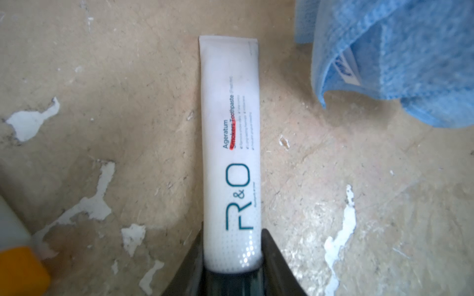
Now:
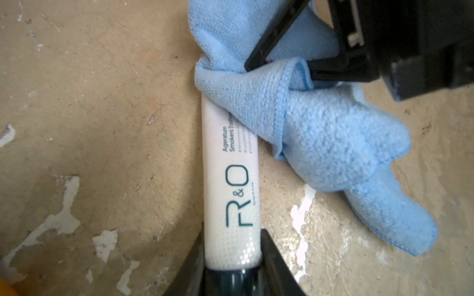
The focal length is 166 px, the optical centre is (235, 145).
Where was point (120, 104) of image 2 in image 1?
[161, 94]
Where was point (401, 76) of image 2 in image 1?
moved
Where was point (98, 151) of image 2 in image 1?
[135, 140]
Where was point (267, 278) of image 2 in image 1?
on the gripper
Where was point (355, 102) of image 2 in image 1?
moved
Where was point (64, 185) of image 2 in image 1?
[100, 169]
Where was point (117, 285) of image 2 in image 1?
[140, 282]
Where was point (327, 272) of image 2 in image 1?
out of view
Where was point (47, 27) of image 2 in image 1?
[99, 0]
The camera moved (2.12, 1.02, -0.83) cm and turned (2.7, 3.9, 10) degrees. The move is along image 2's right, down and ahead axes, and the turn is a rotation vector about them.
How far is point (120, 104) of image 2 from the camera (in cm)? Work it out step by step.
Match in image 1: (161, 94)
Lens distortion: small
With the camera's turn undone = (161, 94) rotated by (-2.7, -3.9, -10) degrees = (141, 116)
Disparity in x = 141 - 120 = 21 px
Pixels from centre = 141 - 235 = -94 px
Depth = (focal length * move right - pixels from centre * move ahead) / disparity = (166 * 2.12 - (-94) * (-0.83)) / 21 = (351.92 - 78.02) / 21 = 273.9 / 21 = 13.0 cm
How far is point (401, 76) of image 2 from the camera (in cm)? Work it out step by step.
Match in image 1: it moved, so can't triangulate
Depth by eye ≈ 6.8 cm
